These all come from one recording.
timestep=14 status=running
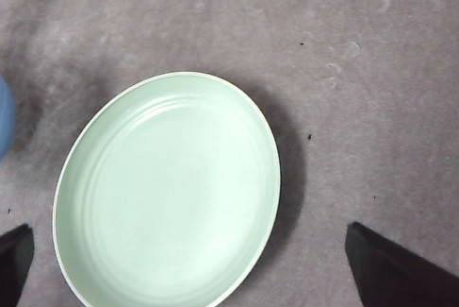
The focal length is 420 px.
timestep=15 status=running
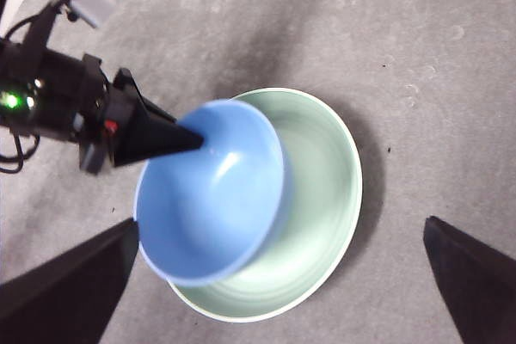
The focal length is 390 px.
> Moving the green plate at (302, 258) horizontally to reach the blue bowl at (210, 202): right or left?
left
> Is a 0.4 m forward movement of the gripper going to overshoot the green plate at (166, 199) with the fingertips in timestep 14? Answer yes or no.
yes
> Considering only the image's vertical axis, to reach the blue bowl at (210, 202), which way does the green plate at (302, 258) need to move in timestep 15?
up
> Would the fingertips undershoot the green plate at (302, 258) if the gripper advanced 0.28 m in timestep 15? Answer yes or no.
no
